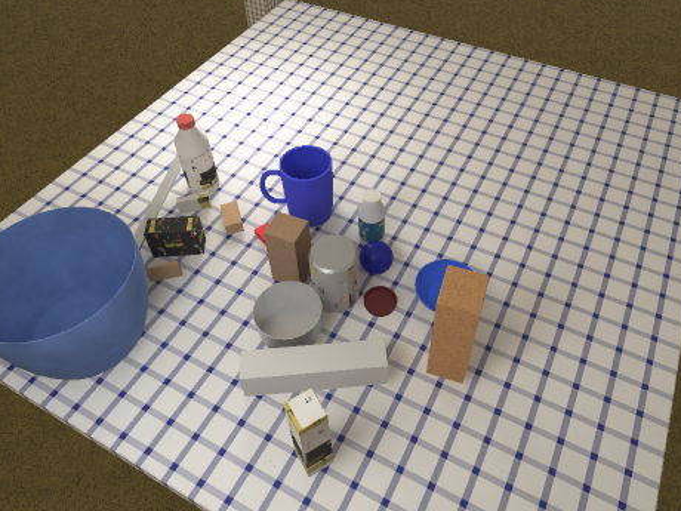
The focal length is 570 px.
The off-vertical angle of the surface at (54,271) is 16°.
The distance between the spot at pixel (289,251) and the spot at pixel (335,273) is 9 centimeters.
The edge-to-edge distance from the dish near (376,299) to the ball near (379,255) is 2 centimeters.
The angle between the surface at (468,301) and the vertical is 89°.
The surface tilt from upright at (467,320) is 0°.
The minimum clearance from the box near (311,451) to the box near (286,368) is 7 centimeters.
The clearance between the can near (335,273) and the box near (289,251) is 2 centimeters.
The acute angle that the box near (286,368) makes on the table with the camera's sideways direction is 4°.
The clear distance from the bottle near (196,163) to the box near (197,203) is 2 centimeters.
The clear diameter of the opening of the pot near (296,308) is 10 centimeters.
